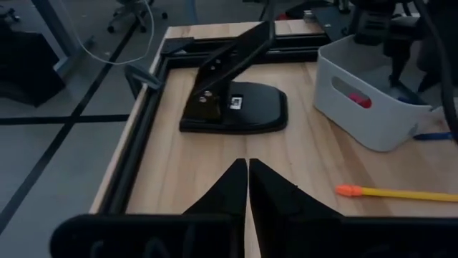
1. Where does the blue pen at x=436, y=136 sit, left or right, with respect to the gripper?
right
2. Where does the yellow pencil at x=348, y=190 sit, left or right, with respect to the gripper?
right
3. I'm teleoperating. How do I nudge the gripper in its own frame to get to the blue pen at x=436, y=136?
right by 248 millimetres, then down by 49 millimetres, then forward by 172 millimetres
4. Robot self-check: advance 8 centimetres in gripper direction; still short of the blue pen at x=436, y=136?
yes
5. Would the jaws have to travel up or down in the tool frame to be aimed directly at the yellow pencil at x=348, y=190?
down
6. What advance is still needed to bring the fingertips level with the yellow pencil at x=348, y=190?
roughly 109 millimetres
